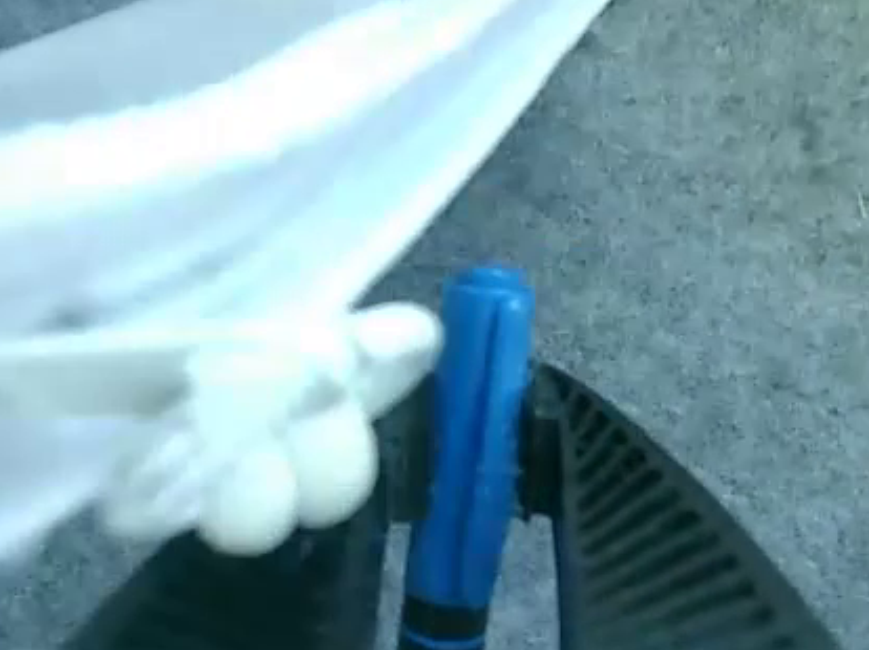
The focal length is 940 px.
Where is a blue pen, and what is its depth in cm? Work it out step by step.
Pixel: (481, 380)
Edges: (431, 492), (514, 504)
Size in pixels = sqrt((514 - 431)^2 + (504 - 492)^2) = 84 px
Real size ≈ 1.1 cm
Distance = focal length * real size / size in pixels = 940 * 1.1 / 84 = 12.3 cm
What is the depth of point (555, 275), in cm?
26.8
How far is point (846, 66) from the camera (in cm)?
27.1
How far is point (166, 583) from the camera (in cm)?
8.6
